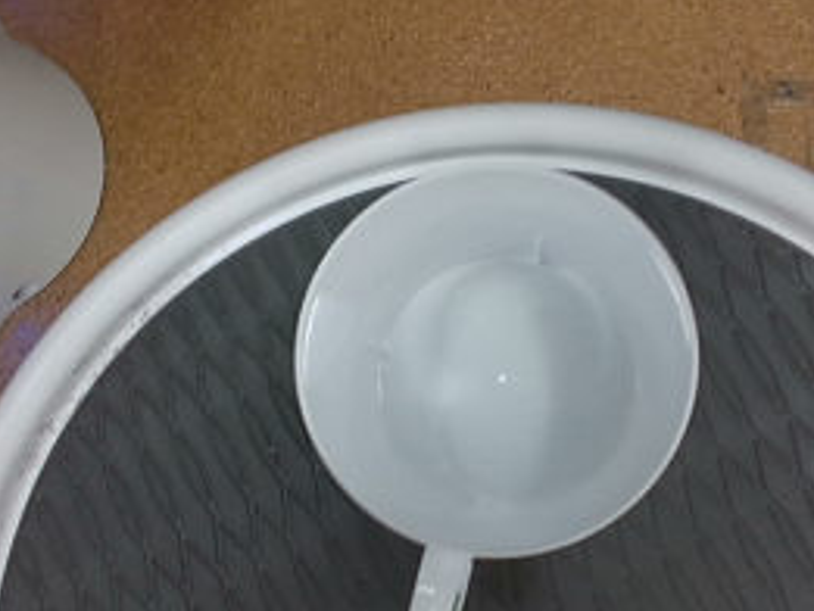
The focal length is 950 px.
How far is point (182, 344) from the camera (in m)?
0.261
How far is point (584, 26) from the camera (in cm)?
44.9
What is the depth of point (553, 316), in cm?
24.3
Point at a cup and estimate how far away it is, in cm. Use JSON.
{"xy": [497, 350], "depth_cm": 24.5}
